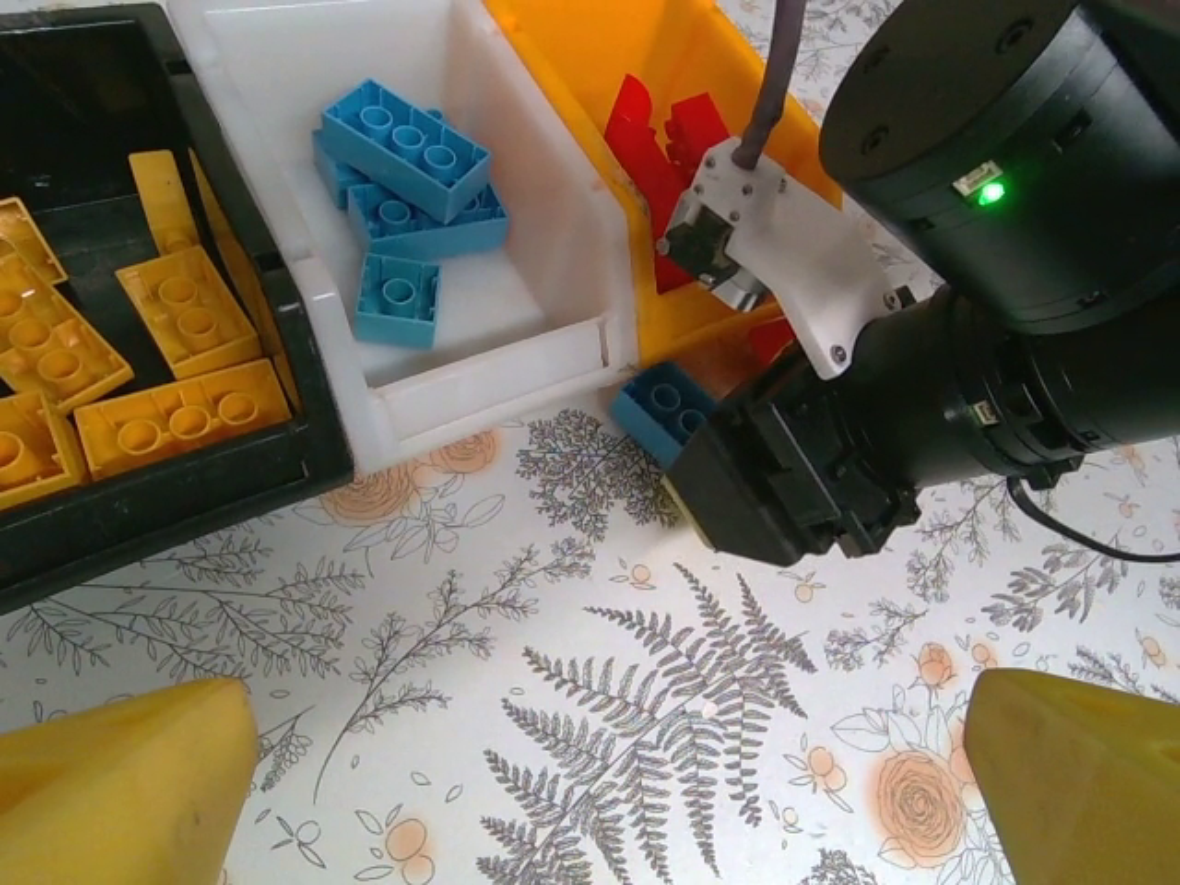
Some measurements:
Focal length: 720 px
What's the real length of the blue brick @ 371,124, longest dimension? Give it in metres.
About 0.068 meters.
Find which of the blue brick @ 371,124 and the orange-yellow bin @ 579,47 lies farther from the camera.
The orange-yellow bin.
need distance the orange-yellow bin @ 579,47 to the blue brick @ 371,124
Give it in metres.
About 0.123 meters.
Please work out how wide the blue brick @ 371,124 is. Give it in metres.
About 0.036 meters.
